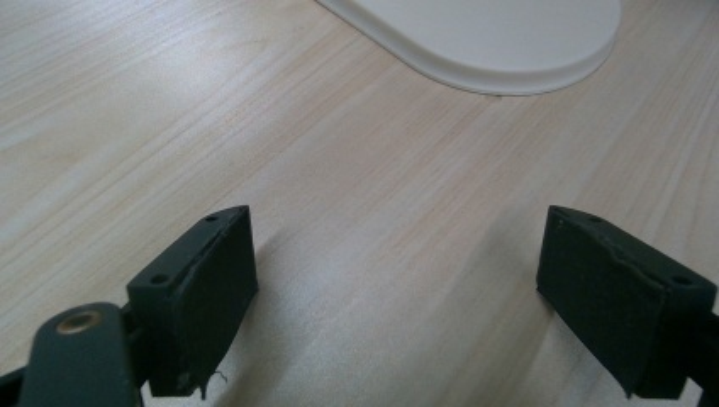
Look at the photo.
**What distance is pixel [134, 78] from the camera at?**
0.146 meters from the camera.

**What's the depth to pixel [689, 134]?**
Close to 0.126 meters.

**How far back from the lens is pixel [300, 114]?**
Approximately 0.136 meters.

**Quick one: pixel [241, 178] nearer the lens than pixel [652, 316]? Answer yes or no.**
no

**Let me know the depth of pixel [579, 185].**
Somewhere near 0.117 meters.

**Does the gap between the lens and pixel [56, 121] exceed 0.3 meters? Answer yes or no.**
no

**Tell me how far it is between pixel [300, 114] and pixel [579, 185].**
That's roughly 0.098 meters.

